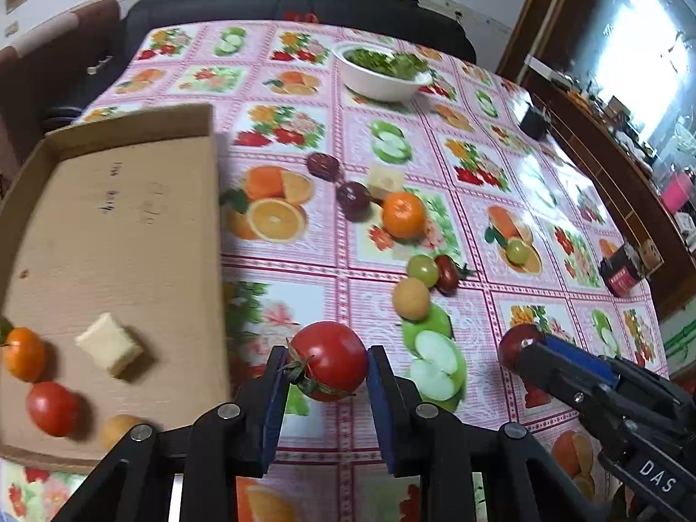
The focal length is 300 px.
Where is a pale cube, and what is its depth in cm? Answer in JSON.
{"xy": [108, 343], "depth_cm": 12.3}
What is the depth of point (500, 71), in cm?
117.3
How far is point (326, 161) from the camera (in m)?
0.251
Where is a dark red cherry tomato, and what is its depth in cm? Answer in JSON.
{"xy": [447, 274], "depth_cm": 20.5}
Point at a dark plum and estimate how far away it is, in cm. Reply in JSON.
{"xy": [513, 342], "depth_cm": 13.0}
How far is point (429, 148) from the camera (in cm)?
32.3
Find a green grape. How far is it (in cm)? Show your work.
Location: (423, 269)
Edge pixels: (408, 261), (438, 278)
Span in pixels = sqrt((438 - 408)^2 + (278 - 261)^2) = 34 px
Real span ≈ 2.5 cm
Distance from the camera = focal length * real span / span in pixels = 300 * 2.5 / 34 = 22.1 cm
